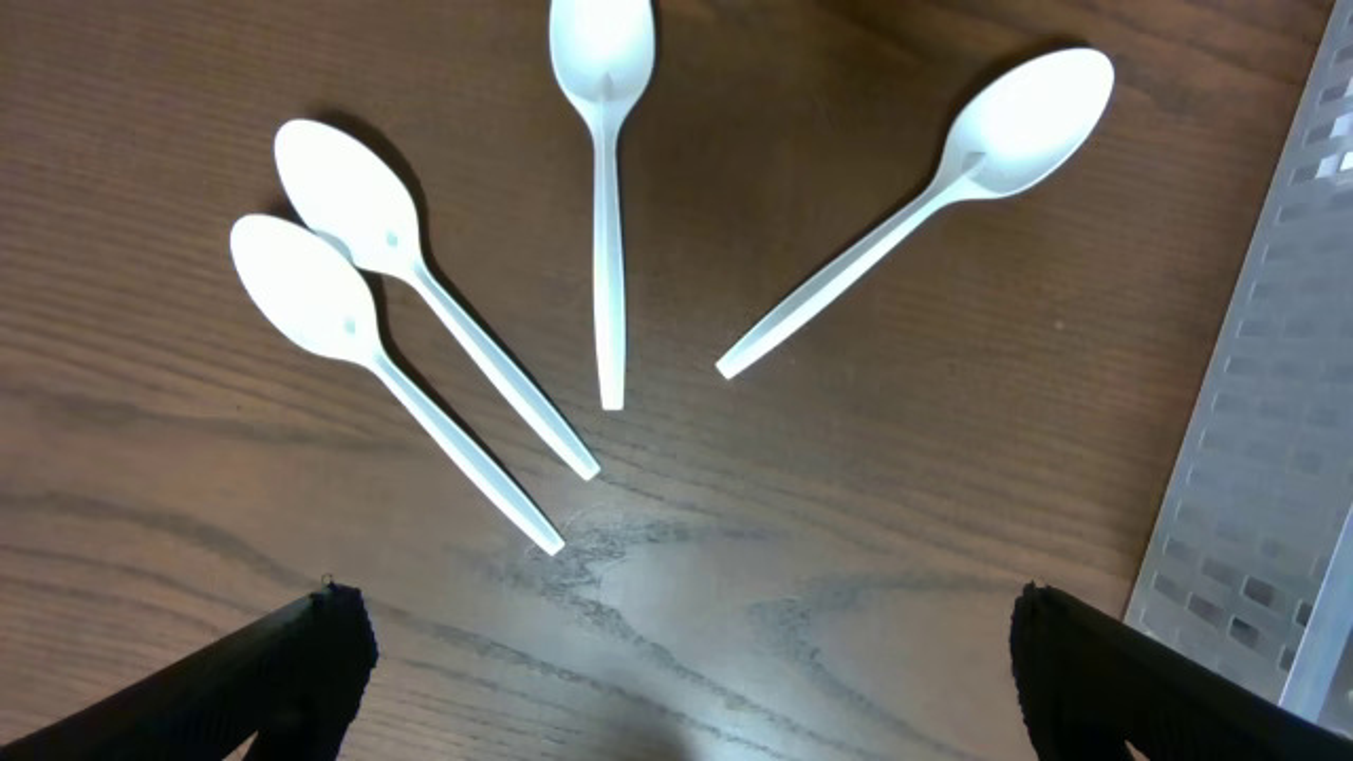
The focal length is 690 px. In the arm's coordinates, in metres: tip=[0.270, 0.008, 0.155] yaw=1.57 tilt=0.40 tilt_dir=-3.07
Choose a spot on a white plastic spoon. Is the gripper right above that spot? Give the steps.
White plastic spoon: at (614, 83)
Where the gripper would land: (693, 444)
Gap right in the picture ≈ -0.030 m
Gap up in the picture ≈ 0.131 m
Picture right, in the arm's axes = (cos(yaw), sin(yaw)) = (cos(1.57), sin(1.57)) = (0.001, 1.000)
Picture up, in the arm's axes = (-sin(yaw), cos(yaw)) = (-1.000, 0.001)
Move = gap right × picture right + gap up × picture up = -0.030 × (0.001, 1.000) + 0.131 × (-1.000, 0.001) = (-0.131, -0.030) m
Target = tip + move = (0.270, 0.008) + (-0.131, -0.030) = (0.139, -0.022) m
Length of the move = √((-0.131)² + (-0.030)²) = 0.134 m
Lined up (within 0.02 m)? 0.134 ≥ 0.02, so no
